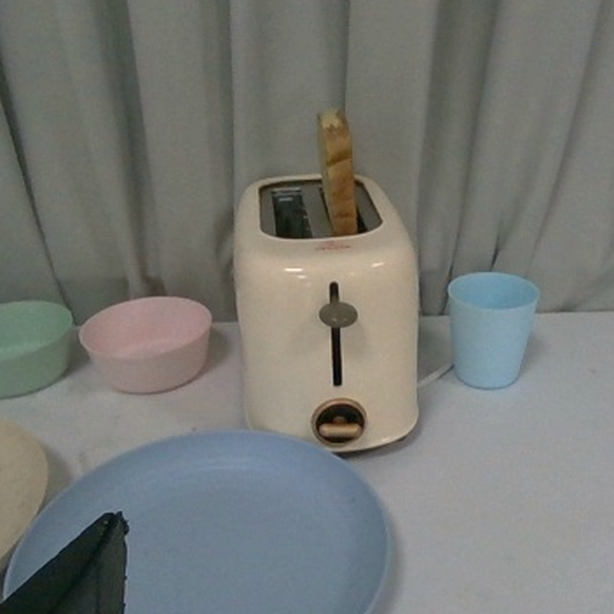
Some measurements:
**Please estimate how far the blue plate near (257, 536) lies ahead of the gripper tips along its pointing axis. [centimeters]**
25.9 cm

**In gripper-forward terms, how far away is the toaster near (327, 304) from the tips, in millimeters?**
339 mm

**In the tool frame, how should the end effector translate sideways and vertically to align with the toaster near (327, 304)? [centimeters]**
0.8 cm left / 12.7 cm down

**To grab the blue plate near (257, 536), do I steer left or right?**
left

